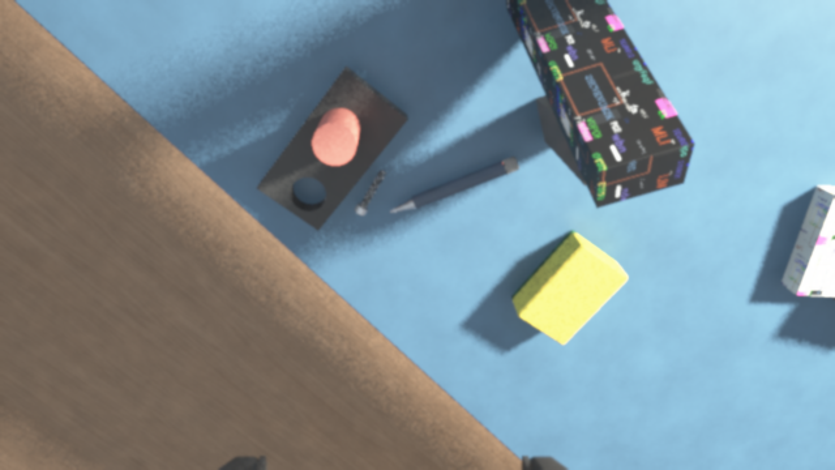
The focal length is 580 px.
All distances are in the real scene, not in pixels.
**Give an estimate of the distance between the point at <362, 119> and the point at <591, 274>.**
Roughly 27.9 cm.

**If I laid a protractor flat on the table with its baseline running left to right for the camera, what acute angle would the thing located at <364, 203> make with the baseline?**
Roughly 60 degrees.

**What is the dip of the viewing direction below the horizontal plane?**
Roughly 66 degrees.

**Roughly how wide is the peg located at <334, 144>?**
Roughly 3.7 cm.

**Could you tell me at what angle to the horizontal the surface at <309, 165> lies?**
Roughly 0 degrees.

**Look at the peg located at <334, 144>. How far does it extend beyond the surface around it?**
Roughly 5.9 cm.

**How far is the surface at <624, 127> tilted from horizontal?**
Roughly 57 degrees.

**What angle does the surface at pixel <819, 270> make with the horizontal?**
Roughly 0 degrees.

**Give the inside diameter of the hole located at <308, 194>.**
Roughly 3.5 cm.

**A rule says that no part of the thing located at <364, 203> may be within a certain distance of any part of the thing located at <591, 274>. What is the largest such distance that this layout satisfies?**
Roughly 18.9 cm.

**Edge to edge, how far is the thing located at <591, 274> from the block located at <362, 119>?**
Roughly 21.3 cm.

